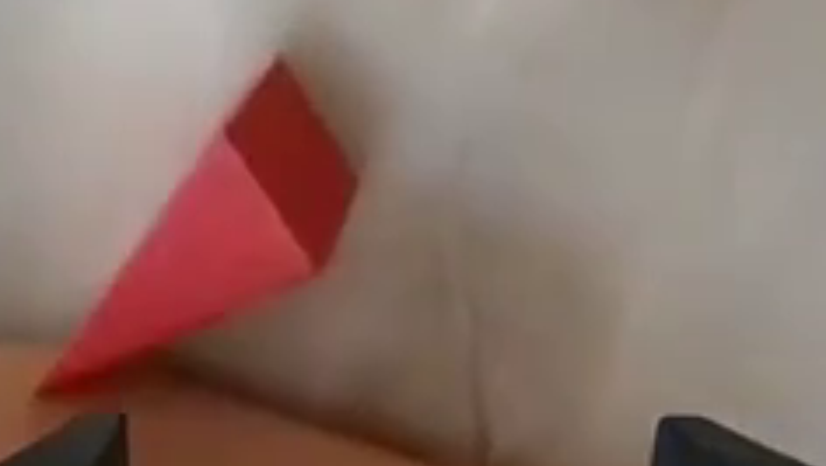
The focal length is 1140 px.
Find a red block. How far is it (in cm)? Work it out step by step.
Location: (243, 236)
Opposite edges: (156, 223), (264, 300)
Size in the image = sqrt((264 - 156)^2 + (300 - 223)^2) = 133 px
True size ≈ 2.0 cm
Distance from the camera = focal length * true size / size in the image = 1140 * 2.0 / 133 = 17.1 cm
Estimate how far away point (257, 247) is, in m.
0.166
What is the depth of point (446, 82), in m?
0.177
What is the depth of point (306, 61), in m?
0.180
